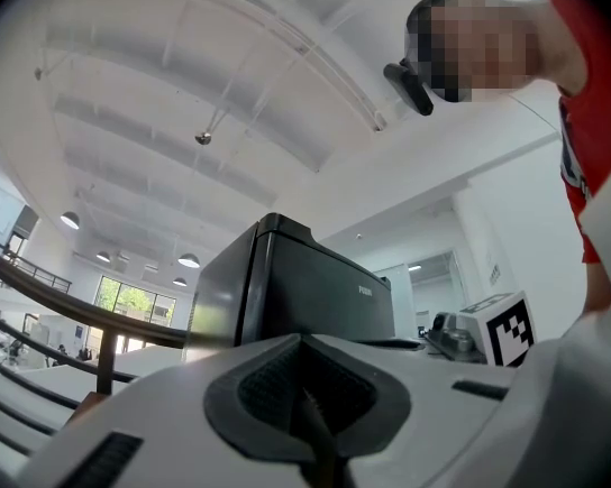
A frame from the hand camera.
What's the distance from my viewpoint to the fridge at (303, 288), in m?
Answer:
about 0.20 m
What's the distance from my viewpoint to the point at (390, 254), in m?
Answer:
about 3.59 m
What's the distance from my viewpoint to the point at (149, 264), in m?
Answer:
about 5.21 m
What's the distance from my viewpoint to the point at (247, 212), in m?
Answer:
about 4.28 m
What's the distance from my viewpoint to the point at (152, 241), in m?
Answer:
about 5.07 m
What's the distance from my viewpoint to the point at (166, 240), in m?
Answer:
about 5.05 m
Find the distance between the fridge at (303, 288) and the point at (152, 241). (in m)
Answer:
about 7.55 m
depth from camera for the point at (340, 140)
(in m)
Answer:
about 2.50 m
